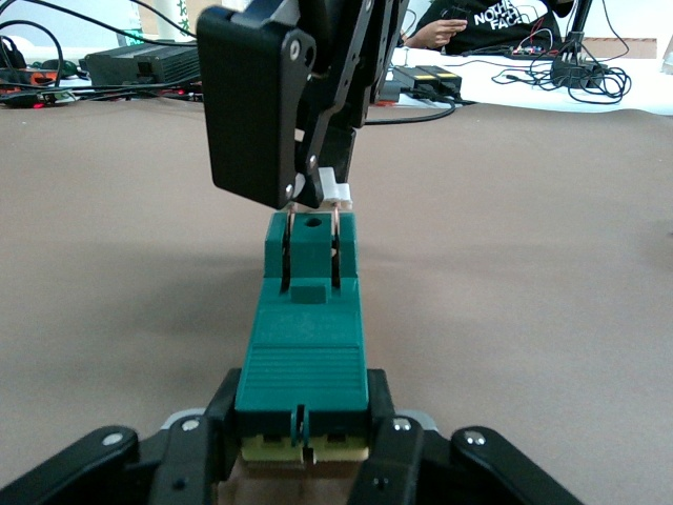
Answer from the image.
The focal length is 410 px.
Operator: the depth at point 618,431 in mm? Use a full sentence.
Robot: Seen from the camera, point 618,431 lies at a depth of 154 mm.
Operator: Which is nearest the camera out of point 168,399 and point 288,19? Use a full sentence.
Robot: Point 168,399 and point 288,19 differ in depth, and the closer of them is point 288,19.
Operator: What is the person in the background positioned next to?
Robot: A white table with cables
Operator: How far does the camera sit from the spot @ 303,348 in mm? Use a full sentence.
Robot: The spot @ 303,348 has a depth from the camera of 147 mm.
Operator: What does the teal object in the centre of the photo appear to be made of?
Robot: Plastic
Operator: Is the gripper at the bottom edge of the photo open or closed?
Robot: Closed around an object
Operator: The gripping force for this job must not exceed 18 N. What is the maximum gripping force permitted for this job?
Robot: 18 N
